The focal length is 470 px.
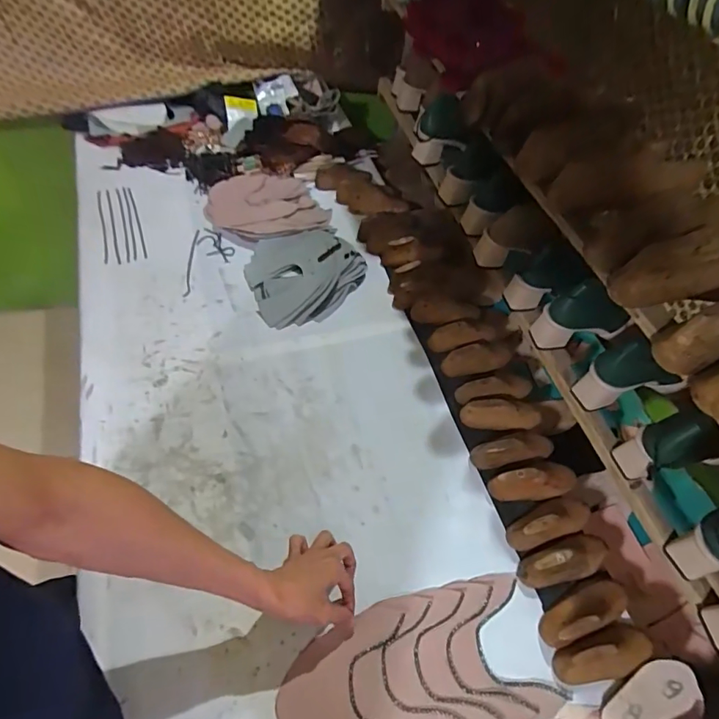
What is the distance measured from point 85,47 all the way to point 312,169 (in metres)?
0.668

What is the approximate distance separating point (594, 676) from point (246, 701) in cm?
42.3

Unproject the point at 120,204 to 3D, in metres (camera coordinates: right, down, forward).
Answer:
(-0.529, -0.344, 1.041)

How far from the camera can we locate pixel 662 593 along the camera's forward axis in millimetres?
786

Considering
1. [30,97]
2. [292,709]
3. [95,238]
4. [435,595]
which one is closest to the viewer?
[292,709]

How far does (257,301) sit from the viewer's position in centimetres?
90.4

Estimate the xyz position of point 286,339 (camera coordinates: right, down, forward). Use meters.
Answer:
(-0.135, -0.037, 0.867)

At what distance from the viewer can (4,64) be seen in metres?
1.162

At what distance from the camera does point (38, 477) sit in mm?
346

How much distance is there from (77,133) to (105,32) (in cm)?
27.6

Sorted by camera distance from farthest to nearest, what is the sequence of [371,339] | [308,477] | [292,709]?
[371,339] > [308,477] > [292,709]

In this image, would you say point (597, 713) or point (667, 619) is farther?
point (667, 619)

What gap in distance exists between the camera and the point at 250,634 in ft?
1.925

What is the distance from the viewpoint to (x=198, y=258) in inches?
38.45

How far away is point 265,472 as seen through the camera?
712 millimetres

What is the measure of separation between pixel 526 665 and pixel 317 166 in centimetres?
109.3

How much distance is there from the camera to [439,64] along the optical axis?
93.1 cm

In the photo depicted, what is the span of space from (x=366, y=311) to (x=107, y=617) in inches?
24.45

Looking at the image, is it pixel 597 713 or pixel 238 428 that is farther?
pixel 238 428

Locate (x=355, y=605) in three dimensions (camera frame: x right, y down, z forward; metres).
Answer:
(-0.005, 0.310, 0.591)

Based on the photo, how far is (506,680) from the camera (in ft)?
1.896

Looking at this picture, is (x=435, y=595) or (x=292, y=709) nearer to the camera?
(x=292, y=709)

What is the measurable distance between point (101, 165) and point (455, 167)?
2.861 ft
